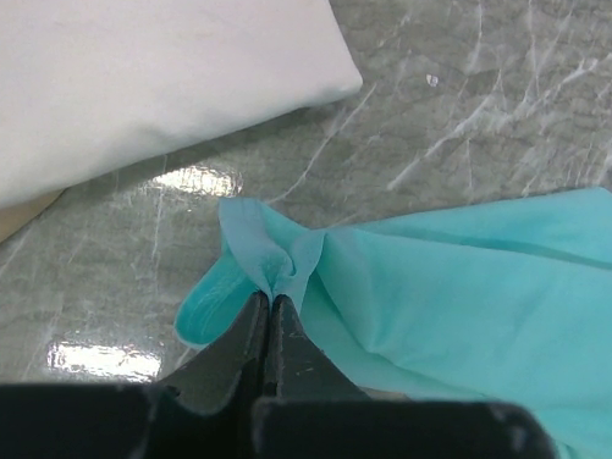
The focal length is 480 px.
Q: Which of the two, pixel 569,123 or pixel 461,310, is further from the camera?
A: Pixel 569,123, it's more distant.
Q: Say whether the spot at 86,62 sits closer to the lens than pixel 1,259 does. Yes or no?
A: yes
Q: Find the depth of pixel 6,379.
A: 0.231 meters or so.
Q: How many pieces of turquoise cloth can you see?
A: There appears to be one piece of turquoise cloth.
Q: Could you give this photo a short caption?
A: Gripper pinching turquoise fabric on a marbled surface
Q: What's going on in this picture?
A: A dark gripper is holding a bunched-up bit of turquoise cloth over a shiny grey marbled surface, with a pale, whitish piece of fabric lying at the upper left.
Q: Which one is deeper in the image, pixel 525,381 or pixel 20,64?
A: Pixel 525,381 is deeper.
